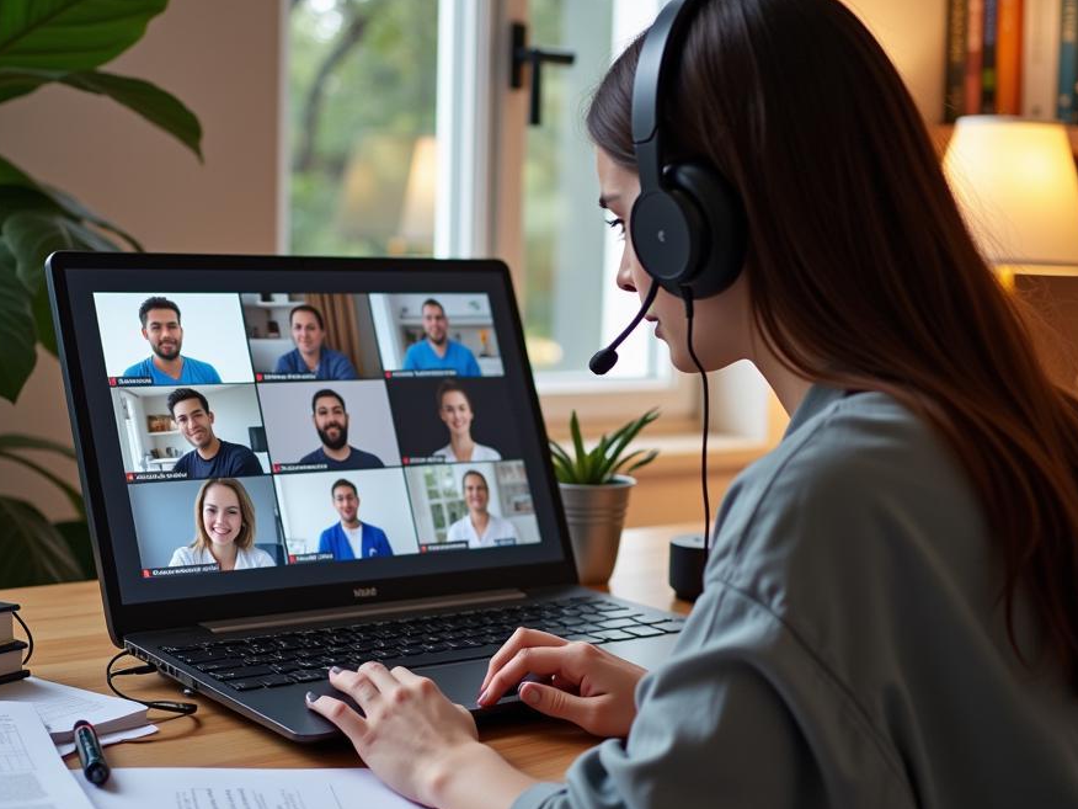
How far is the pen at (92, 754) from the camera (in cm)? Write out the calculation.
Opposite edges: (78, 720), (102, 787)
True span parallel to the image plane ~ 4.0 cm
Apparent span = sqrt((102 - 78)**2 + (787 - 720)**2) = 71 px
Focal length ~ 1440 px
Depth = focal length * true span / apparent span = 1440 * 4.0 / 71 = 81.1 cm
